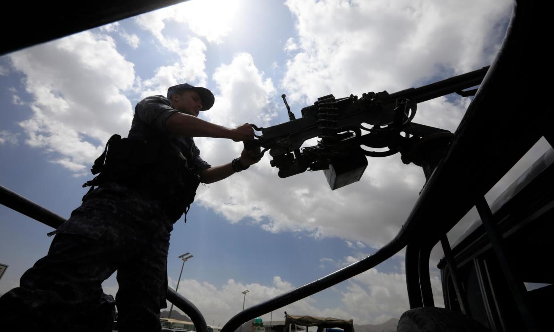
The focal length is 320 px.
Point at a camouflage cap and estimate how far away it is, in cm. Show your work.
Pixel: (199, 89)
Endpoints: (169, 87), (214, 100)
Span in pixels = √((214 - 169)² + (100 - 87)²) = 47 px
Physical span ≈ 24.7 cm
Depth = focal length × physical span / span in pixels = 320 × 24.7 / 47 = 168.2 cm
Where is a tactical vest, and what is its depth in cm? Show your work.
Pixel: (149, 172)
Endpoints: (102, 153), (196, 190)
Span in pixels = √((196 - 102)² + (190 - 153)²) = 101 px
Physical span ≈ 39.2 cm
Depth = focal length × physical span / span in pixels = 320 × 39.2 / 101 = 124.2 cm
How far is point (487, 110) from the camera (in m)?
0.736
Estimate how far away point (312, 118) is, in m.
1.671
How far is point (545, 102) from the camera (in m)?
0.707
